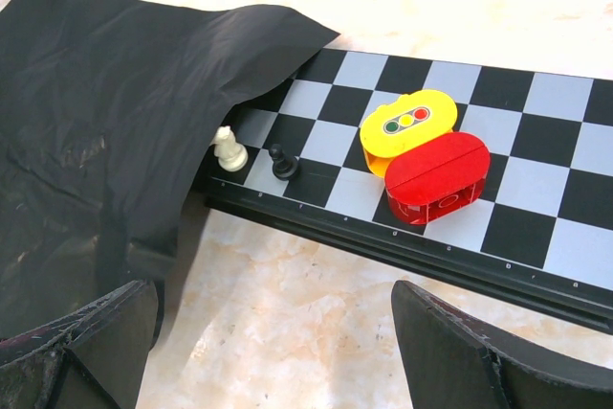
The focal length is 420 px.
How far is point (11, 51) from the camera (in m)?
0.564
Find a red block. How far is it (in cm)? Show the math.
Position in the image: (437, 172)
Edge pixels: (388, 201), (488, 153)
Span in the image = √((488 - 388)² + (201 - 153)²) = 111 px
Real span ≈ 6.5 cm
Depth = focal length · real span / span in the image = 420 · 6.5 / 111 = 24.6 cm
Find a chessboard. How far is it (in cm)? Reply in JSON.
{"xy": [550, 244], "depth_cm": 24.8}
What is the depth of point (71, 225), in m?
0.420
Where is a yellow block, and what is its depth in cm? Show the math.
Position in the image: (408, 122)
Edge pixels: (365, 153), (447, 96)
Span in the image = √((447 - 365)² + (153 - 96)²) = 100 px
Real span ≈ 6.6 cm
Depth = focal length · real span / span in the image = 420 · 6.6 / 100 = 27.7 cm
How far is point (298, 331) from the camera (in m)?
0.315
